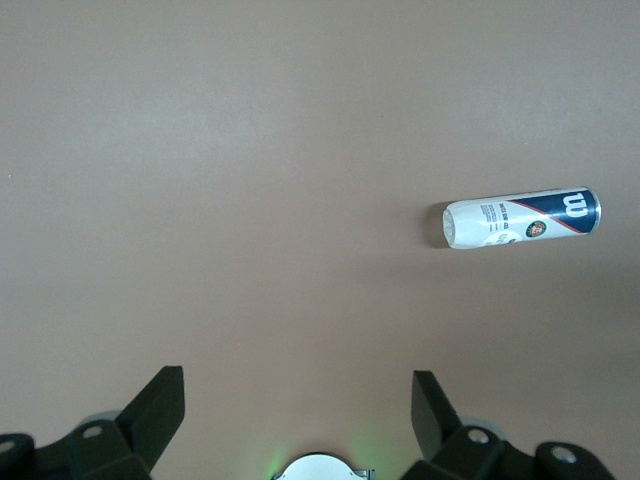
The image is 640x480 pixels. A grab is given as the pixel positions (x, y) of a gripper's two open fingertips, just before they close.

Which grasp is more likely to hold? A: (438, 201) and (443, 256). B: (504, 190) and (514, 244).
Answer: B

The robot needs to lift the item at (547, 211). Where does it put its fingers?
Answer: [[515, 189], [517, 245]]

